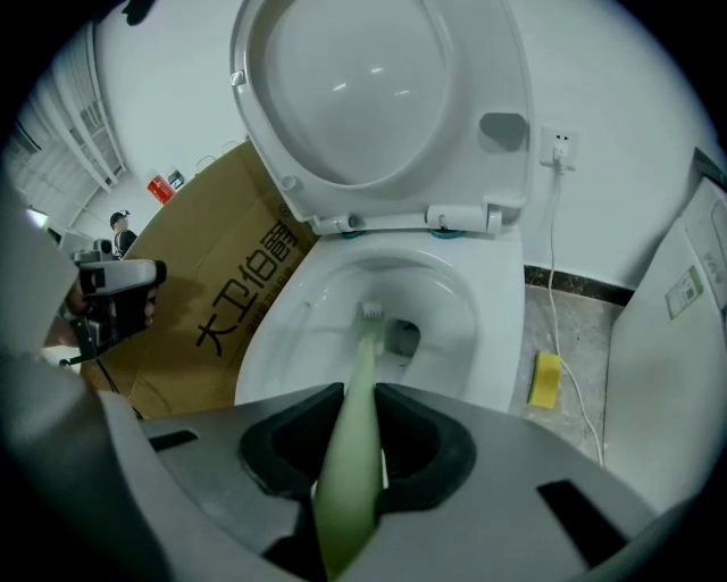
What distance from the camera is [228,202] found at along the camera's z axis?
27.1 centimetres

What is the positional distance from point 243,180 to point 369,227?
0.969 feet

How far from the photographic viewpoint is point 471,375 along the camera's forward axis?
12.4 centimetres

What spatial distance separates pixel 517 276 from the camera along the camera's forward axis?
0.145 meters

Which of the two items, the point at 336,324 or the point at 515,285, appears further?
the point at 336,324

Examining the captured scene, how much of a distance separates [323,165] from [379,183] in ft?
0.331

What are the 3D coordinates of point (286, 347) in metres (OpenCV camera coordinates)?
(-0.139, 0.093, 0.293)

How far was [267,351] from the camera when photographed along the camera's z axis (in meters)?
0.259

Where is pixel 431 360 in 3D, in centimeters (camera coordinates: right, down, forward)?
(11.7, 10.9, 26.9)

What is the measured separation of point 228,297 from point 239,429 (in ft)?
1.186

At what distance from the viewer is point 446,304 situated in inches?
9.86

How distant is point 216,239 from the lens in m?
0.271

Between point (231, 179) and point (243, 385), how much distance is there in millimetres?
390

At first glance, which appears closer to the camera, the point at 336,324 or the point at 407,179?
the point at 407,179

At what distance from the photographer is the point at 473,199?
153 mm

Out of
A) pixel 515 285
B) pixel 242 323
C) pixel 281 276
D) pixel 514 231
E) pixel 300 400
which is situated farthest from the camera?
pixel 281 276

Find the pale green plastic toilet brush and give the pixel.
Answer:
[361,354]

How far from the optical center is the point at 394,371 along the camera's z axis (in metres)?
0.341
